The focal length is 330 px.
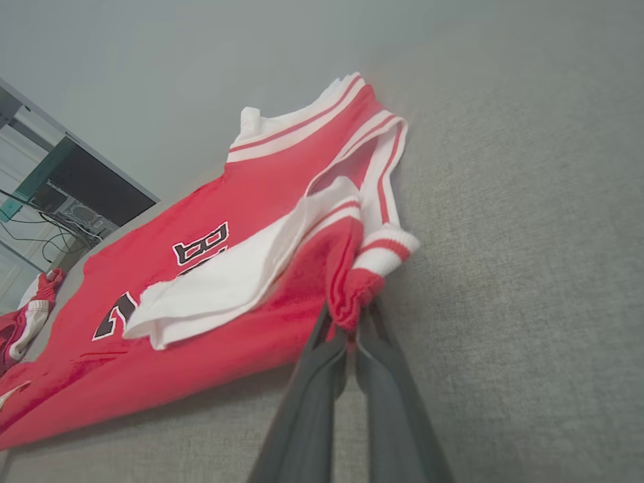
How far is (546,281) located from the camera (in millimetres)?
114

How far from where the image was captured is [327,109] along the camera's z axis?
25.4 cm

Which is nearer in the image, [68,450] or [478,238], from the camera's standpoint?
[478,238]

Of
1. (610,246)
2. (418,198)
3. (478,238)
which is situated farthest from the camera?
(418,198)

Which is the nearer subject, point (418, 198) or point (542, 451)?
point (542, 451)

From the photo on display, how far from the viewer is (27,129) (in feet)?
4.193

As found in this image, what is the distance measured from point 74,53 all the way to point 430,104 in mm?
706

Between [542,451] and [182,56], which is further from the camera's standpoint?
[182,56]

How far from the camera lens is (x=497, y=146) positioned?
162 mm

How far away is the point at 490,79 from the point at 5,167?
7.203ft

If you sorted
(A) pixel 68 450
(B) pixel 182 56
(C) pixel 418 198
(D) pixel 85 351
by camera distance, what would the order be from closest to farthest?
(C) pixel 418 198 < (A) pixel 68 450 < (D) pixel 85 351 < (B) pixel 182 56

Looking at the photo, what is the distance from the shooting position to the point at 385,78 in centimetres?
28.3

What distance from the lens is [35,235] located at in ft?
5.114

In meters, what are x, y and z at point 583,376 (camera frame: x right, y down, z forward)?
(0.078, 0.040, 0.092)

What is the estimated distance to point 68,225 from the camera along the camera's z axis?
1.216 metres

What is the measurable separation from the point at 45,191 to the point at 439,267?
4.539 feet

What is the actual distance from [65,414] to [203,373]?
13.3 cm

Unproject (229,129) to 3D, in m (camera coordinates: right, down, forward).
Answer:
(-0.196, -0.236, 0.715)

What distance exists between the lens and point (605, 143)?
130mm

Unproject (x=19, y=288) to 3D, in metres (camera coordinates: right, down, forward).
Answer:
(-1.451, 0.224, 1.652)

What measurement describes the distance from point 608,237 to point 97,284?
1.474ft

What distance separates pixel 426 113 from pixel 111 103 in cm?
71.4

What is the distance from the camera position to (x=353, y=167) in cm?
21.3
